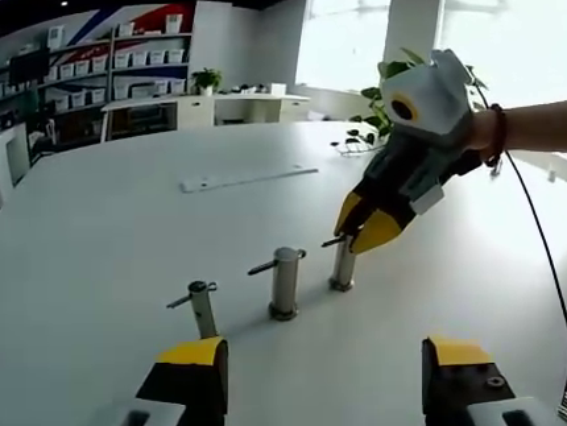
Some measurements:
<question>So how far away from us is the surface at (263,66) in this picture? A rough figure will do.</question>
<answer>Approx. 16 feet.</answer>
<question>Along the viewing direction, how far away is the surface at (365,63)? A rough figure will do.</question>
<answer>Approx. 10 feet.</answer>
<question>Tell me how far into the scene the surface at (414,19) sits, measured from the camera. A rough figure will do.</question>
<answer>Approx. 7 feet.</answer>
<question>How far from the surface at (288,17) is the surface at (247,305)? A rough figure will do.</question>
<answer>Approx. 17 feet.</answer>
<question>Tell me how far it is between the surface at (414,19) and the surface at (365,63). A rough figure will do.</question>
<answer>Approx. 3 feet.</answer>
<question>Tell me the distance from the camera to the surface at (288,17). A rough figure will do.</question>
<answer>Approx. 13 feet.</answer>
